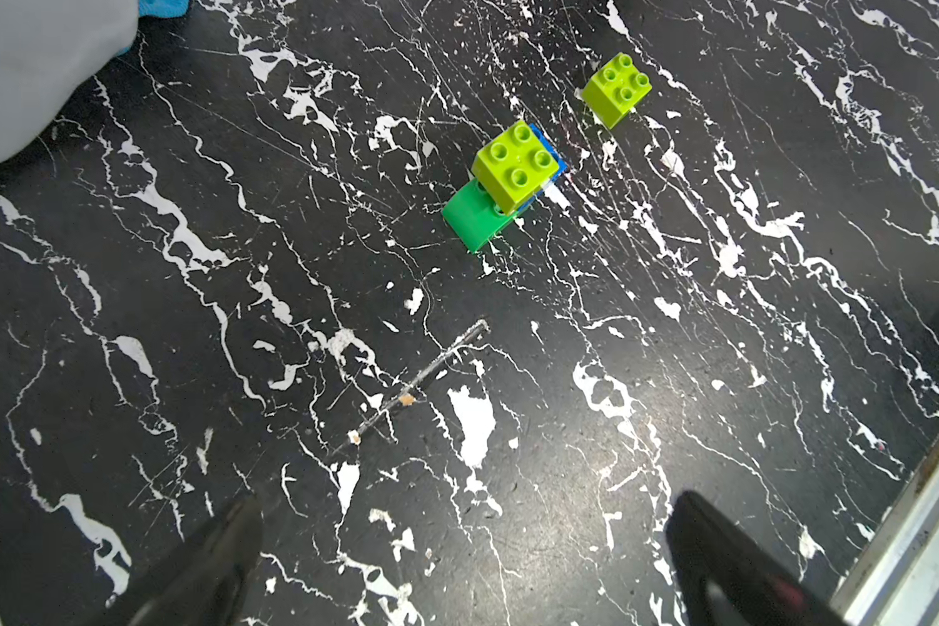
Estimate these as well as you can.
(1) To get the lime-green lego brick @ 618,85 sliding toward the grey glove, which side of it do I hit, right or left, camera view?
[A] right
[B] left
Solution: [A] right
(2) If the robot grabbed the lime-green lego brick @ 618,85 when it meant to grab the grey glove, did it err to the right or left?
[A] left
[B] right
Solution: [B] right
